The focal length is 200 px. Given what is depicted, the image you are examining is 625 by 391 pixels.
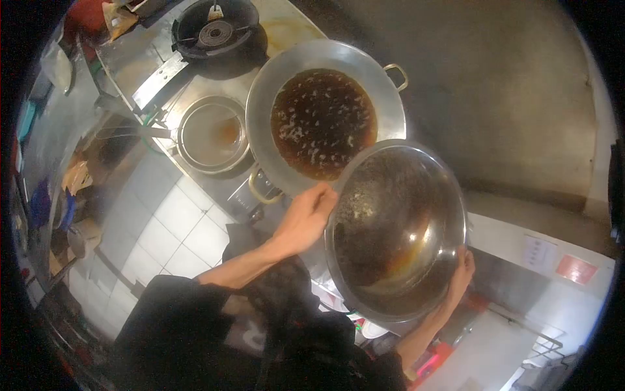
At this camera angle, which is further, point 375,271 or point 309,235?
point 375,271

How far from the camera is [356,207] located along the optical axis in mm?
383

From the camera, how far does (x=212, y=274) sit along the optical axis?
0.271 metres

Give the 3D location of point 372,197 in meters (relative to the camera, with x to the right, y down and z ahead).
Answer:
(0.110, 0.014, 0.394)

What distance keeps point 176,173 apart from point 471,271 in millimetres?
1422

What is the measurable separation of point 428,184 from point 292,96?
419 mm

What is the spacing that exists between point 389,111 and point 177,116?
686mm

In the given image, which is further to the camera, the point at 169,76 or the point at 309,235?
the point at 169,76

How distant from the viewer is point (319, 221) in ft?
0.914

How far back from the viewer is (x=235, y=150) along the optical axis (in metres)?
0.600

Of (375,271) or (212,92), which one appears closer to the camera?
(375,271)

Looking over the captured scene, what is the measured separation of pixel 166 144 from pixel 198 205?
69.8 centimetres

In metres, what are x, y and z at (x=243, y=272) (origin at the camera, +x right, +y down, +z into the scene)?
(-0.110, 0.121, 0.266)

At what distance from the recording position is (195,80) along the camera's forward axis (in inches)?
20.84

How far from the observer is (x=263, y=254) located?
270 mm

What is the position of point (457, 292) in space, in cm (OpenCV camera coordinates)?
(31.2, 22.7, 32.4)

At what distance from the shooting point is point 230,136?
1.923 feet

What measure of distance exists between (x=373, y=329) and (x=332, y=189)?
4.964 ft

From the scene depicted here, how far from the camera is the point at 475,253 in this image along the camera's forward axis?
0.906 meters

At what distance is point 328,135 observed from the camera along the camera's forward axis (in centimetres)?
56.1

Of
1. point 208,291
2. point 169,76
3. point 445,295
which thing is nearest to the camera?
point 208,291

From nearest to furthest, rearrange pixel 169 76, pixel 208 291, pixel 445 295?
pixel 208 291 → pixel 445 295 → pixel 169 76

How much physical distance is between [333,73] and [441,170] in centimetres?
40.7
